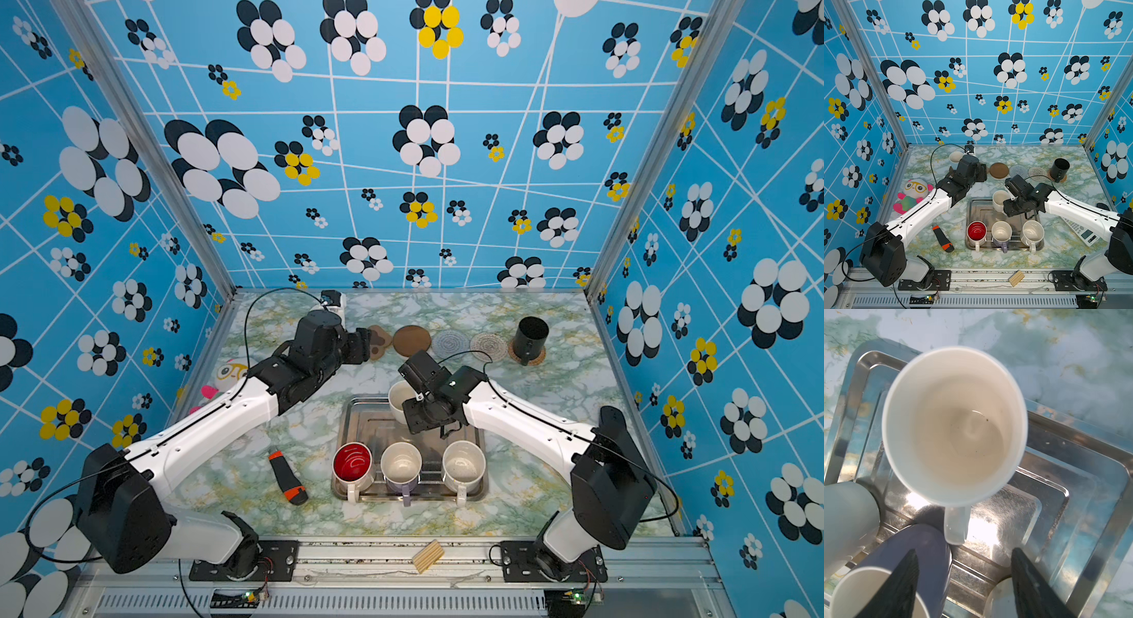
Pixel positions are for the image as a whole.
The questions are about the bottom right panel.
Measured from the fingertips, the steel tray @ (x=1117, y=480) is 18.5 centimeters away.
